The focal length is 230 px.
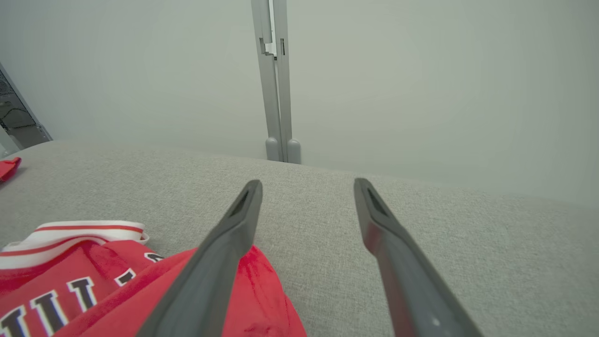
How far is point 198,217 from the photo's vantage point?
26.3cm

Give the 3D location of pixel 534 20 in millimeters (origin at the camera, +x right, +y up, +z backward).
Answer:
(435, 273, -404)

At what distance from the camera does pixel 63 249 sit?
17.6cm

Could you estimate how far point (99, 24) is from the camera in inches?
23.75

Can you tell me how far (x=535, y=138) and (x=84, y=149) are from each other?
37.61 inches

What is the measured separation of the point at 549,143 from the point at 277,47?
676 millimetres

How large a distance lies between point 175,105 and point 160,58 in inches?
5.29

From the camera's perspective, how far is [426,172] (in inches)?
24.90

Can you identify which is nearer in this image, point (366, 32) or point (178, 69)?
point (366, 32)

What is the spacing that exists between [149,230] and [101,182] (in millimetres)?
148

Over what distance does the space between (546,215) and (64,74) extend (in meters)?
1.228

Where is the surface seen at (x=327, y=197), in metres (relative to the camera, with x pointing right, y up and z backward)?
(0.036, -0.039, -0.296)

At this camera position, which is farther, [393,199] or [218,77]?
[218,77]

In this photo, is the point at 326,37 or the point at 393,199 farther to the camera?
the point at 326,37

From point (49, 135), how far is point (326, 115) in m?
1.157

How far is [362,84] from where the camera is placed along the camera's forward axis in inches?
21.40

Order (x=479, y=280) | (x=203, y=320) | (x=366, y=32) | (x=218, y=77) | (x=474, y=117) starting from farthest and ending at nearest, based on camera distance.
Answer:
(x=218, y=77)
(x=474, y=117)
(x=366, y=32)
(x=479, y=280)
(x=203, y=320)

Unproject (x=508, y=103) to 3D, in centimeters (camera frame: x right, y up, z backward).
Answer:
(45.7, 14.0, -49.3)

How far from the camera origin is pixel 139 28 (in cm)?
58.7

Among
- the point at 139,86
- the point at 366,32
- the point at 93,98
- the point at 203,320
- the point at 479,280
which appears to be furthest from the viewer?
the point at 93,98

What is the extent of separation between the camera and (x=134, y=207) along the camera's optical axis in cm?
27.7

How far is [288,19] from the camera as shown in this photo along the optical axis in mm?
503

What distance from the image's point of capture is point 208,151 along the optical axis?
2.533ft
